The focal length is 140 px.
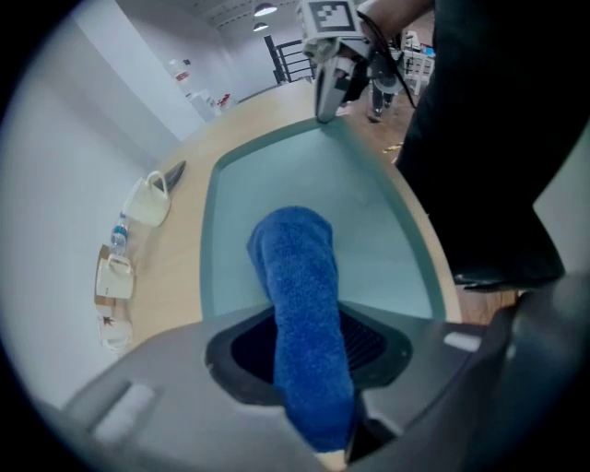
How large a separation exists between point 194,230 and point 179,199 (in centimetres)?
12.7

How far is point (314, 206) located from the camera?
150 millimetres

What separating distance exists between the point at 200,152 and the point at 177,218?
8.18 inches

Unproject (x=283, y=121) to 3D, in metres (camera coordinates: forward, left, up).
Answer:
(0.240, 0.032, 0.235)

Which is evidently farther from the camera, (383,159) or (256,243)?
(383,159)

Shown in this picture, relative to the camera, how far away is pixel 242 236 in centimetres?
16.1

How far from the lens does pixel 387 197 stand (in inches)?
5.17

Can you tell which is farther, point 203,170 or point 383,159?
point 203,170

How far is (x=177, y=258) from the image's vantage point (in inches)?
7.32

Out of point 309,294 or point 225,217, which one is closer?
point 309,294

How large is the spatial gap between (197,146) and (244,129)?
18.9cm

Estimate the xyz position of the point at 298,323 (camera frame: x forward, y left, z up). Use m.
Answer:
(0.069, 0.000, -0.050)

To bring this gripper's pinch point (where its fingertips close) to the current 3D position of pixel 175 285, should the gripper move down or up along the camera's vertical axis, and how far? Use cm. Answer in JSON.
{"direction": "down", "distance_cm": 2.9}

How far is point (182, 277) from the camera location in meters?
0.17

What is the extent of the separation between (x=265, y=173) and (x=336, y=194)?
0.357ft

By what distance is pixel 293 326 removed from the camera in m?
0.07

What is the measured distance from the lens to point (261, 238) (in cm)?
11.0

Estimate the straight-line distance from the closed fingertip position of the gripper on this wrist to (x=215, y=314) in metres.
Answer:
0.12

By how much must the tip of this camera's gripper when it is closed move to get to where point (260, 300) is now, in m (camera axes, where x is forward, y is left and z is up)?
(0.019, 0.047, -0.015)

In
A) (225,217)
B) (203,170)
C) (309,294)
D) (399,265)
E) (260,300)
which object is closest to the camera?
(309,294)

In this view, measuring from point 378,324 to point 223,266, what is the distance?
163mm

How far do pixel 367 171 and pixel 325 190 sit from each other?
57 mm

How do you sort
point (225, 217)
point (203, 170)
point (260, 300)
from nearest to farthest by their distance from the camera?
point (260, 300), point (225, 217), point (203, 170)

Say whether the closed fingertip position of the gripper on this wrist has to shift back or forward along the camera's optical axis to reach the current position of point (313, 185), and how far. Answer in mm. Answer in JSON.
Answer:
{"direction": "forward", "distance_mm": 50}

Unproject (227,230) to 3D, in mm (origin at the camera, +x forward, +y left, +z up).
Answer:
(171, 95, 5)

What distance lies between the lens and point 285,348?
0.206 feet

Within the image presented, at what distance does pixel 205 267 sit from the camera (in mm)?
157
